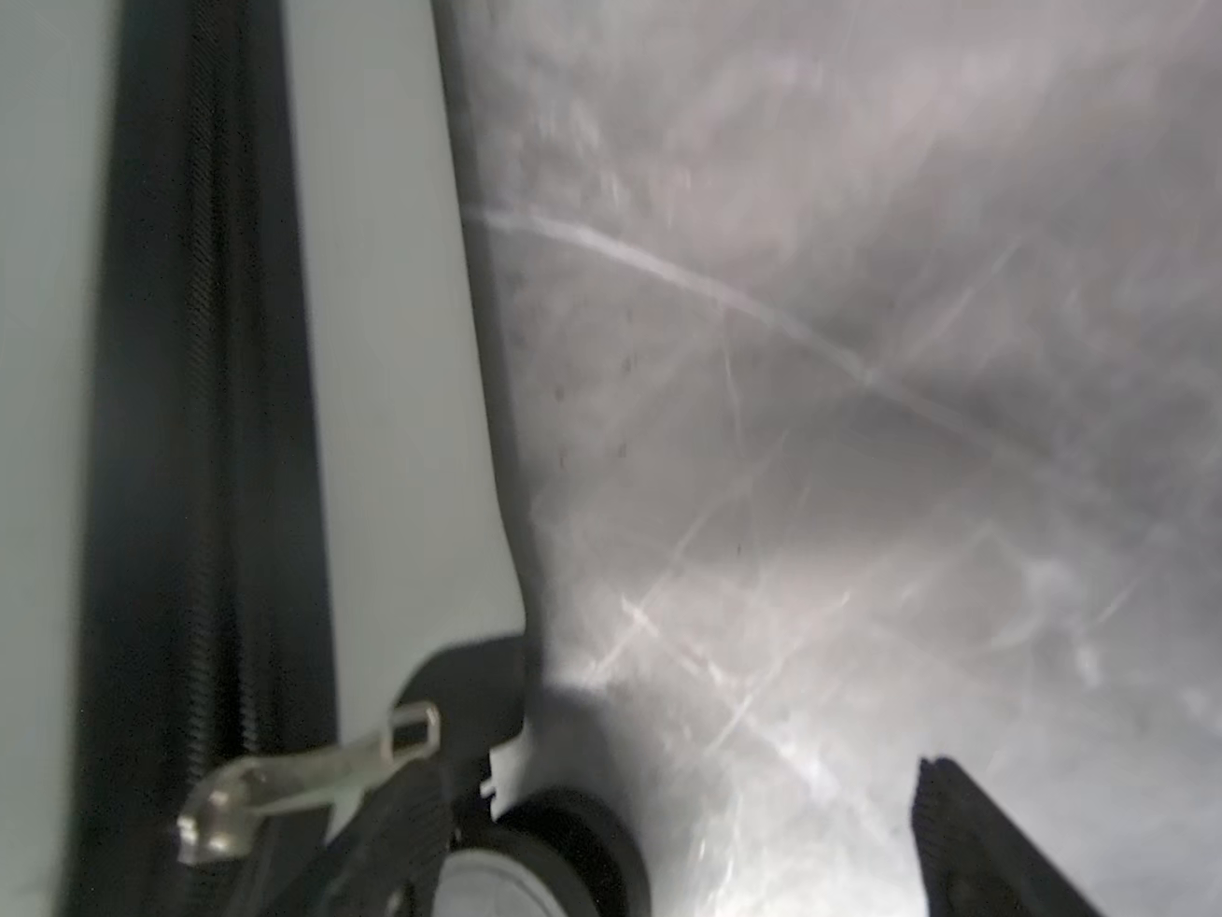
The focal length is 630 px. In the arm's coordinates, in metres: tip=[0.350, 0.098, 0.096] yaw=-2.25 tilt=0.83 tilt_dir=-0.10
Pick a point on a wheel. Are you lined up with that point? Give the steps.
Wheel: at (624, 899)
Spot straight below the gripper: (829, 695)
Offset right in the picture ≈ -0.056 m
Offset up in the picture ≈ -0.053 m
Picture right, in the arm's axes = (cos(yaw), sin(yaw)) = (cos(-2.25), sin(-2.25)) = (-0.628, -0.778)
Picture up, in the arm's axes = (-sin(yaw), cos(yaw)) = (0.778, -0.628)
Move = offset right × picture right + offset up × picture up = -0.056 × (-0.628, -0.778) + (-0.053) × (0.778, -0.628) = (-0.006, 0.077) m
Target = tip + move = (0.350, 0.098) + (-0.006, 0.077) = (0.344, 0.175) m
Length of the move = √((-0.006)² + 0.077²) = 0.077 m
Lined up (within 0.02 m)? 0.077 ≥ 0.02, so no
